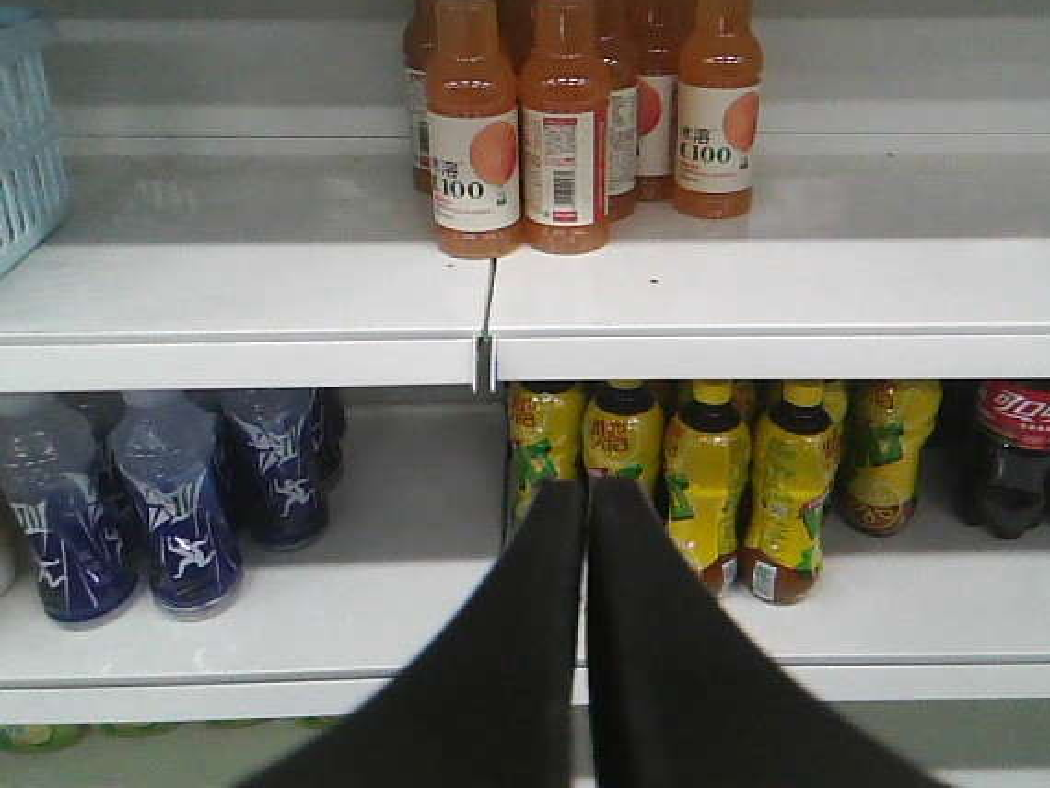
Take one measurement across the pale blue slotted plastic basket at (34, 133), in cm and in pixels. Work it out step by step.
Physical span ≈ 15.9 cm
Opposite edges: (34, 13), (34, 245)
Apparent span = 245 - 13 = 232 px
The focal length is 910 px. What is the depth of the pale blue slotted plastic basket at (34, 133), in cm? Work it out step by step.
Depth = focal length · physical span / apparent span = 910 · 15.9 / 232 = 62.4 cm
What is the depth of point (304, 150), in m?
0.847
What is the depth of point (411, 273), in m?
0.633
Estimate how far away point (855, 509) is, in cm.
82.5
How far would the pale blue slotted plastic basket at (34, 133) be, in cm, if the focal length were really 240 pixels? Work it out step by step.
Depth = focal length · physical span / apparent span = 240 · 15.9 / 232 = 16.4 cm
